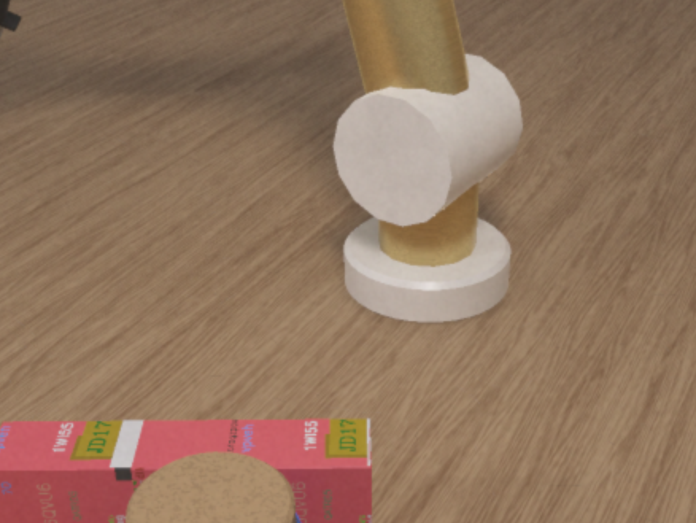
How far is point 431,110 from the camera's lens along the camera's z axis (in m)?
0.699

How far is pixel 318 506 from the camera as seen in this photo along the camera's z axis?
1.700 feet

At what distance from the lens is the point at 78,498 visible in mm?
516

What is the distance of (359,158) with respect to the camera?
2.426ft

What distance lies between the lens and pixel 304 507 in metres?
0.519
